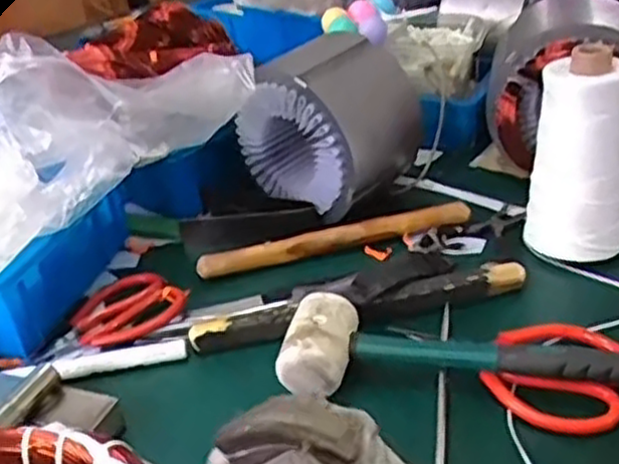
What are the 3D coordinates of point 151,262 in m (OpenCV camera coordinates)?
(-0.151, 0.029, 0.726)

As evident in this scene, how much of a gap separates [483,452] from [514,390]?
62mm

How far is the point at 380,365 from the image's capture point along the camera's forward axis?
0.53 metres

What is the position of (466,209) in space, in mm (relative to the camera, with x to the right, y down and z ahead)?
(143, -21, 690)

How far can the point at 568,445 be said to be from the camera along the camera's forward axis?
0.48m

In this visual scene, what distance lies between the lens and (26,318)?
57.8cm

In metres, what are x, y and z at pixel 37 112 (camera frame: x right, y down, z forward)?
(-0.209, -0.092, 0.586)

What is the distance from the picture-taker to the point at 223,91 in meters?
0.62

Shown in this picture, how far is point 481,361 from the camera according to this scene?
19.89 inches

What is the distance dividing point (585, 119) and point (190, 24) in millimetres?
399

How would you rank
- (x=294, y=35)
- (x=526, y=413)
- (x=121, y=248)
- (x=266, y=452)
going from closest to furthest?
(x=266, y=452) → (x=526, y=413) → (x=121, y=248) → (x=294, y=35)

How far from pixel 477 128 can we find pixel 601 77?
207mm

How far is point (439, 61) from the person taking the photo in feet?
2.44

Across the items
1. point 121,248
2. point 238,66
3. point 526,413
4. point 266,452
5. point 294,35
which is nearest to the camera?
point 266,452

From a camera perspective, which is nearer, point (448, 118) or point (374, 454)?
point (374, 454)

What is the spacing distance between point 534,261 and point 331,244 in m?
0.17

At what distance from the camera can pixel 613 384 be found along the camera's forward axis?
49.3cm

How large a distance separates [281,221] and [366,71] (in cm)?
15.7

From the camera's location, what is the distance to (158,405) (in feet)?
1.92

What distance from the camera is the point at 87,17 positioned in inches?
87.75

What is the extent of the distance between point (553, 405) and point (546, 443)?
0.03m

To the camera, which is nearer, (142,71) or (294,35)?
(142,71)

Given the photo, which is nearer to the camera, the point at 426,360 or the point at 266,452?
the point at 266,452
